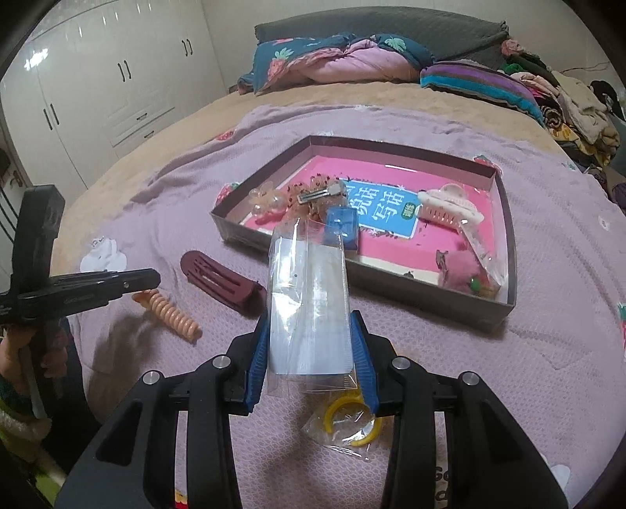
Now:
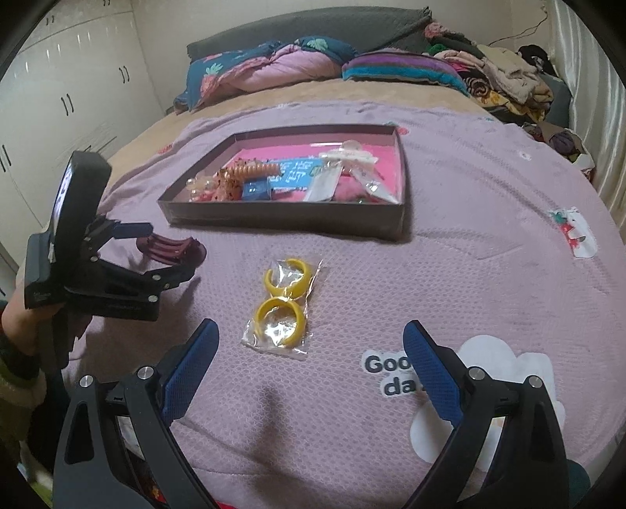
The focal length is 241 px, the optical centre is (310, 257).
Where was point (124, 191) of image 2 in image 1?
[173, 179]
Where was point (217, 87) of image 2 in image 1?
[286, 73]
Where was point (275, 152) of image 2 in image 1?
[357, 169]
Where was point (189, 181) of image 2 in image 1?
[252, 191]
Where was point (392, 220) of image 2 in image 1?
[497, 315]
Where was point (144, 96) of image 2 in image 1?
[207, 71]
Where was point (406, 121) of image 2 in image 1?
[497, 156]
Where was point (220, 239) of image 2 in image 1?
hidden
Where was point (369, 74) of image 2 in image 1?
[449, 86]
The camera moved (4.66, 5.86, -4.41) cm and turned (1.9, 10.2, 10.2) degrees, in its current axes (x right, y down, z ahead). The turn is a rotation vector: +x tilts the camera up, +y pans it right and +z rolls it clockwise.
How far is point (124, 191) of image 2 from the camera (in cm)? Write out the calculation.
In image 1: (173, 179)
Lens distortion: too large to triangulate
Estimated depth ~ 38.7 cm
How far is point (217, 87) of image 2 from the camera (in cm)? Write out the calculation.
In image 1: (286, 73)
Lens distortion: too large to triangulate
Estimated depth ~ 101.6 cm
